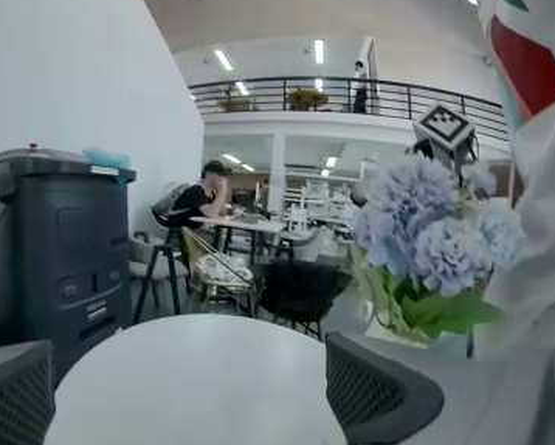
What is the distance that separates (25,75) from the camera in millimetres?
678

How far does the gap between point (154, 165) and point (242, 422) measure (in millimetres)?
2379

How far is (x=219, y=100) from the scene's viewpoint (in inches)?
209.88

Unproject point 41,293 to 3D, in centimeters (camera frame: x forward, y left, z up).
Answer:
(51.2, 78.6, -25.9)

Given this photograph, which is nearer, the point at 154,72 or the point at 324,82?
the point at 154,72

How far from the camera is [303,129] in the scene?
5004mm

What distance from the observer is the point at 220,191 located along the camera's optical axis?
213.1 centimetres

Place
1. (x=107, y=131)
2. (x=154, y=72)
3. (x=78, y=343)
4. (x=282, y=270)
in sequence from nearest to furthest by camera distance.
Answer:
(x=78, y=343)
(x=282, y=270)
(x=107, y=131)
(x=154, y=72)

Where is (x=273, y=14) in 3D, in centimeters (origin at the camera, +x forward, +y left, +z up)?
(462.6, -28.2, 482.2)

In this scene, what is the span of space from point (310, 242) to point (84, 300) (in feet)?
5.380

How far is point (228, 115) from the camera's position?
16.505 ft

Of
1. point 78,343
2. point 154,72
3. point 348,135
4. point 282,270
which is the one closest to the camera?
point 78,343

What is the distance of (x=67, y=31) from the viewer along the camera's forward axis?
2.869 ft

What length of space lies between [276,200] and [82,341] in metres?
4.692

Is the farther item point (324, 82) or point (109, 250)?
point (324, 82)

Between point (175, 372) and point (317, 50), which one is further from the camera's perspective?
point (317, 50)

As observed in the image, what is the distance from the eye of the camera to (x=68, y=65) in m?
0.961

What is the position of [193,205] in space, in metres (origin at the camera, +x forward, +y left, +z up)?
(1.985, 0.737, 0.156)

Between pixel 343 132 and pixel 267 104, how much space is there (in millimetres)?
1889

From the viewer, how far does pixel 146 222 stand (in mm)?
2063

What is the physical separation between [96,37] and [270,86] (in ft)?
15.531

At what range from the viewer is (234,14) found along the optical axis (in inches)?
180.66

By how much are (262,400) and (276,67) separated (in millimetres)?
7354
